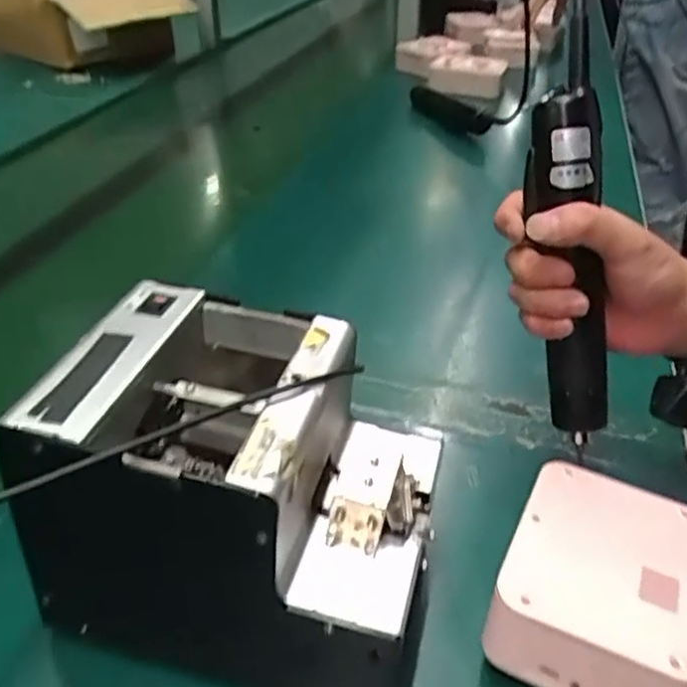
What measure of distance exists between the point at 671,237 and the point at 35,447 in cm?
140.8

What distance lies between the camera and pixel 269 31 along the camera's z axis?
5.550 feet

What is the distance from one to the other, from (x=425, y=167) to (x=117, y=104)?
725 mm

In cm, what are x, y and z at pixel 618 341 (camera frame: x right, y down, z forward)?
(16.5, -0.1, 42.3)

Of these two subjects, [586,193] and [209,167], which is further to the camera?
[209,167]

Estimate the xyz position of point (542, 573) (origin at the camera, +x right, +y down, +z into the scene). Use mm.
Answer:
(99, 114, 352)

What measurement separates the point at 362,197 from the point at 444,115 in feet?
1.363

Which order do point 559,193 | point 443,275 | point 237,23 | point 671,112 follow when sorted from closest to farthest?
point 559,193 → point 671,112 → point 237,23 → point 443,275

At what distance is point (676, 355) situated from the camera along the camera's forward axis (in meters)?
0.437

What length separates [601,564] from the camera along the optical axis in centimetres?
36.1

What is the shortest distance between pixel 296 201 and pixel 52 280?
1.789 ft

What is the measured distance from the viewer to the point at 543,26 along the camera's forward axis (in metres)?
1.417

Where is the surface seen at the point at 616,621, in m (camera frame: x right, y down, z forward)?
(0.127, 0.129, 0.329)

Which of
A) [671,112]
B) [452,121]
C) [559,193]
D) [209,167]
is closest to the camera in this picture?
[559,193]

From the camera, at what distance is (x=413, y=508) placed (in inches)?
13.98

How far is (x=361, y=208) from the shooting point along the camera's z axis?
4.746 ft

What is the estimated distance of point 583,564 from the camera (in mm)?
361

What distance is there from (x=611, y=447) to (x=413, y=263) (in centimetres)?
122.7

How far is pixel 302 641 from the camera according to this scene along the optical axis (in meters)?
0.343

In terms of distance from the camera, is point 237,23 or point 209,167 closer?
point 209,167

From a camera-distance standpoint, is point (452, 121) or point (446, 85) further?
point (446, 85)

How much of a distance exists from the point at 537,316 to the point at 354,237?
3.619ft

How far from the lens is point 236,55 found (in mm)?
1507
